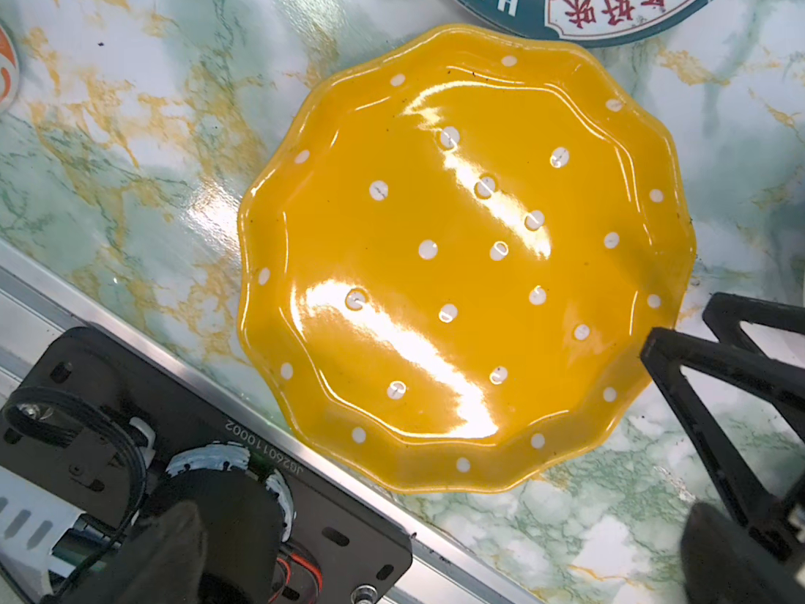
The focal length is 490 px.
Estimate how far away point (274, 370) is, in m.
0.215
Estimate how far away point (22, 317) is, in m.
0.211
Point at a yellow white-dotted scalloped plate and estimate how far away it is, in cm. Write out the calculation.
Position in the image: (458, 265)
Edge pixels: (337, 458), (595, 59)
Size in pixels = sqrt((595 - 337)^2 + (458 - 59)^2) = 475 px
Physical size: about 20.0 cm
Distance = focal length * physical size / size in pixels = 490 * 20.0 / 475 = 20.6 cm
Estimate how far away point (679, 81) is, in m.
0.224
